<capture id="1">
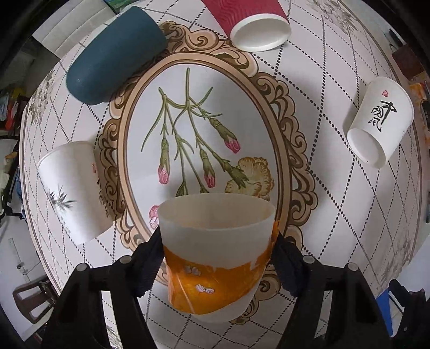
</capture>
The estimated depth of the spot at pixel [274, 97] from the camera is 13.5 cm.
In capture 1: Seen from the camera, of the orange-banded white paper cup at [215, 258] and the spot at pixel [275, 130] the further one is the spot at pixel [275, 130].
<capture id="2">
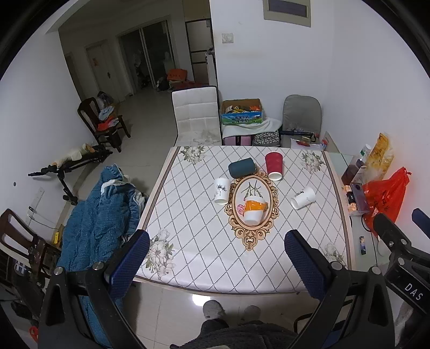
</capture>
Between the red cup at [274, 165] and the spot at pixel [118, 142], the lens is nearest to the red cup at [274, 165].
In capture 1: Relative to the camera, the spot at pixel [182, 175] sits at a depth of 14.6 cm.
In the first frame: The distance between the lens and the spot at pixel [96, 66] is 9.3 cm.
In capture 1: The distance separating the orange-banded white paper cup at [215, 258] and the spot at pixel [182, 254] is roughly 1.7 cm.
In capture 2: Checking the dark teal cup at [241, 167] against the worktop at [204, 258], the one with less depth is the worktop.
